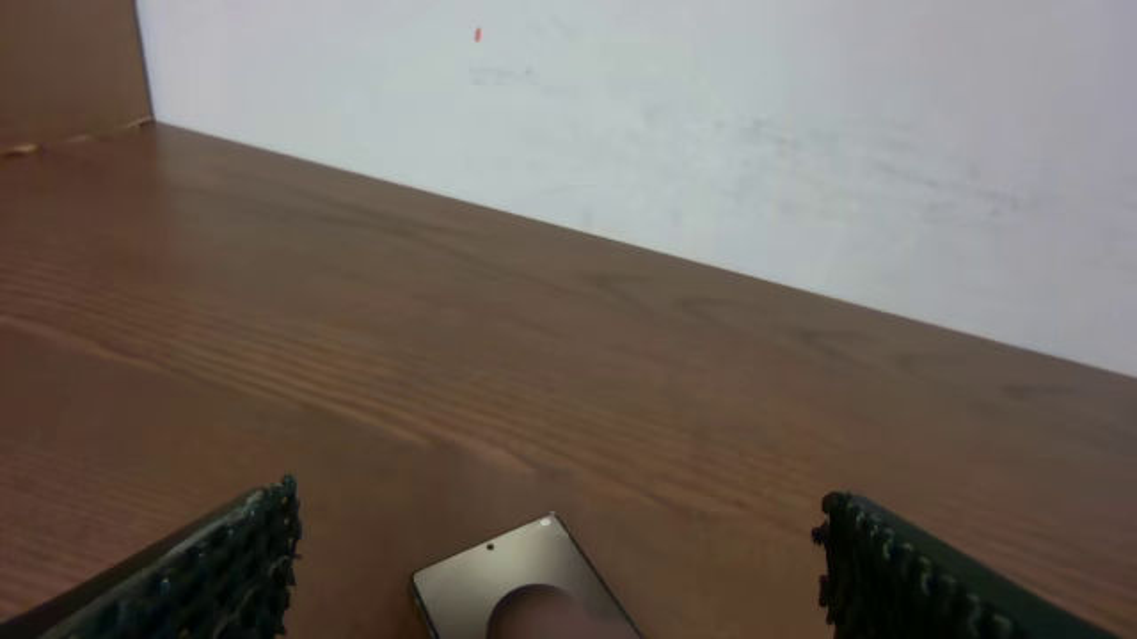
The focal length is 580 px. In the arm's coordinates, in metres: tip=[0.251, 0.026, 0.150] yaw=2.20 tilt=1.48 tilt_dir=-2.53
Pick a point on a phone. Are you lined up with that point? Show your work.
Phone: pixel (519, 588)
Going straight down, the gripper lands: below the image
Gap right in the image ~ 0.011 m
Gap up in the image ~ 0.090 m
Image right, in the arm's axes = (cos(yaw), sin(yaw)) = (cos(2.20), sin(2.20)) = (-0.589, 0.808)
Image up, in the arm's axes = (-sin(yaw), cos(yaw)) = (-0.808, -0.589)
Move = gap right * image right + gap up * image up = 0.011 * (-0.589, 0.808) + 0.090 * (-0.808, -0.589) = (-0.079, -0.044) m
Target = tip + move = (0.251, 0.026) + (-0.079, -0.044) = (0.172, -0.018) m
Length of the move = sqrt((-0.079)**2 + (-0.044)**2) = 0.090 m
Lined up (within 0.02 m)? 0.090 >= 0.02, so no
